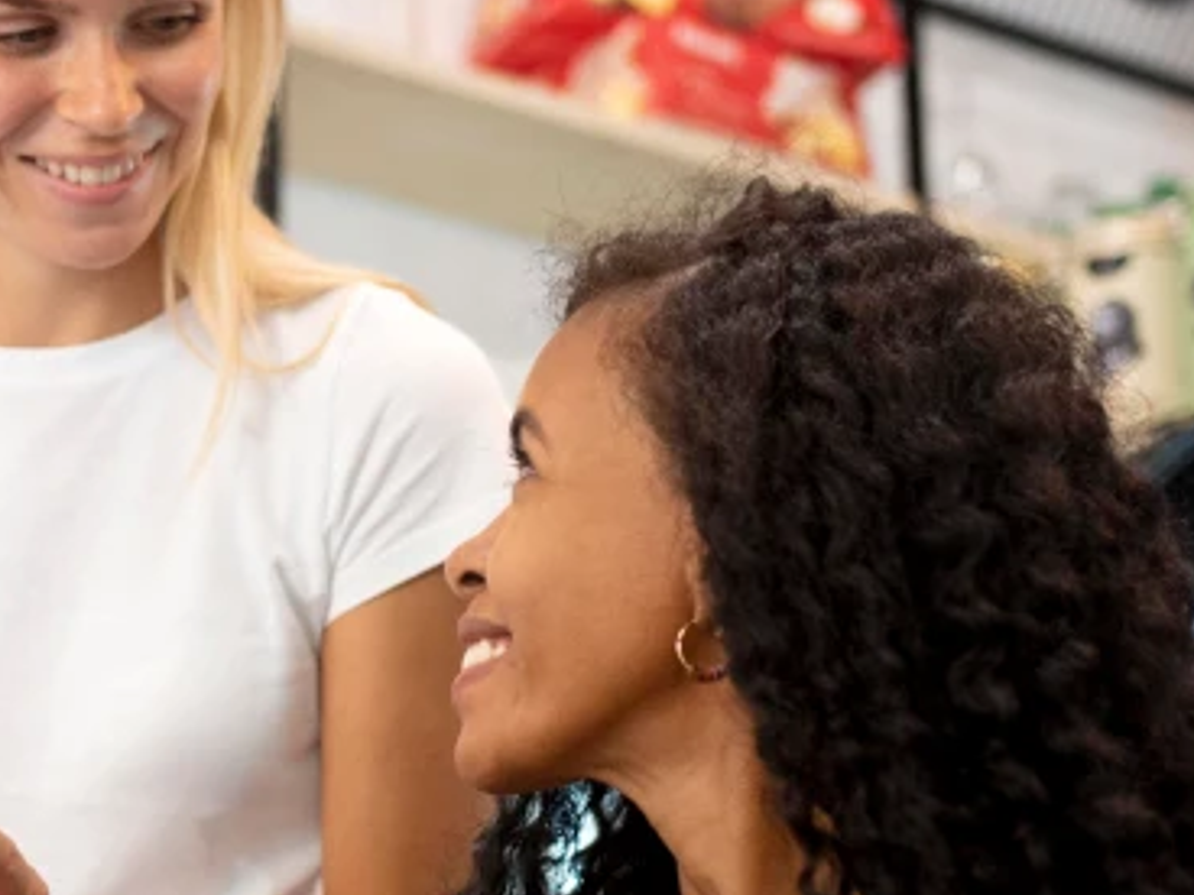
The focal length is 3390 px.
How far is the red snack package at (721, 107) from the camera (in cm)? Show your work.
Endpoints: (576, 63), (867, 145)
Actual size: about 33.8 cm
Size in the image = sqrt((867 - 576)^2 + (145 - 63)^2) = 302 px
Distance = focal length * actual size / size in the image = 3390 * 33.8 / 302 = 379.4 cm
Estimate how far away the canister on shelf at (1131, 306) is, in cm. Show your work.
Endpoints: (1116, 212), (1135, 436)
Actual size: about 27.5 cm
Size in the image = sqrt((1135 - 1116)^2 + (436 - 212)^2) = 225 px
Distance = focal length * actual size / size in the image = 3390 * 27.5 / 225 = 414.3 cm
